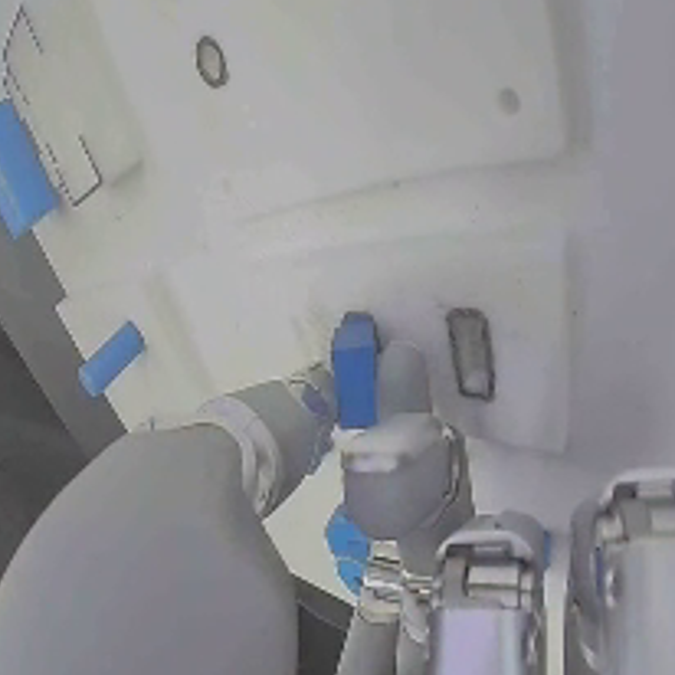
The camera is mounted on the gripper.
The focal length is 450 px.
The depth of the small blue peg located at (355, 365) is twelve centimetres.
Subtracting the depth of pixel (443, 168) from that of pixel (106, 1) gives four centimetres.
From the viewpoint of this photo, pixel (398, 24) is nine centimetres away.
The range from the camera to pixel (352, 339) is thirteen centimetres.
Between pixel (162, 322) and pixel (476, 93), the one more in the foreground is pixel (476, 93).
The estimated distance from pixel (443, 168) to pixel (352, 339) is five centimetres.
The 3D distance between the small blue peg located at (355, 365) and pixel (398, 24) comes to seven centimetres.
